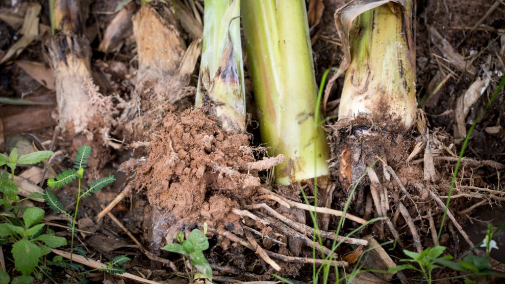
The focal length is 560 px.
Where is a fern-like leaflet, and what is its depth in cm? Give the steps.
Pixel: (98, 185)
Edge pixels: (82, 194), (114, 176)
Size in the image = √((114 - 82)² + (194 - 176)²) = 37 px
Real size ≈ 3.9 cm
Distance = focal length · real size / size in the image = 560 · 3.9 / 37 = 59.0 cm
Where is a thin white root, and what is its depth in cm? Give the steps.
Pixel: (308, 207)
Edge pixels: (258, 191), (366, 221)
Size in the image = √((366 - 258)² + (221 - 191)²) = 112 px
Real size ≈ 12.0 cm
Distance = focal length · real size / size in the image = 560 · 12.0 / 112 = 60.0 cm
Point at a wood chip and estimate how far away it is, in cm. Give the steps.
Pixel: (450, 51)
Edge pixels: (426, 26), (474, 74)
Size in the image = √((474 - 426)² + (74 - 26)²) = 68 px
Real size ≈ 8.9 cm
Distance = focal length · real size / size in the image = 560 · 8.9 / 68 = 73.3 cm
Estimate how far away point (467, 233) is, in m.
0.638
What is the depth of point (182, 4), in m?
0.750
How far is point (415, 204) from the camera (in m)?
0.604
